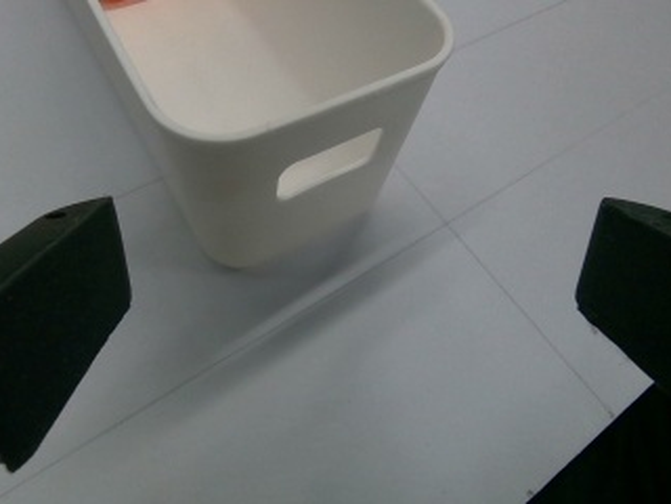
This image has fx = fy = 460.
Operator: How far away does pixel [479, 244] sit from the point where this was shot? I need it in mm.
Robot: 220 millimetres
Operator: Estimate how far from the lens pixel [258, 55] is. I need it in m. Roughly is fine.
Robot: 0.26 metres
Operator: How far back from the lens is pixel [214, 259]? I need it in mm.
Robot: 190 millimetres
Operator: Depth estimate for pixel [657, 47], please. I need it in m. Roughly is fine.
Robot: 0.31 metres
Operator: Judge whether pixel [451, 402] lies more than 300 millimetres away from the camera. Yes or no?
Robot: no
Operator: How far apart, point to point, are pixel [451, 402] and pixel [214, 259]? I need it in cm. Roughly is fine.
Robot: 11 centimetres
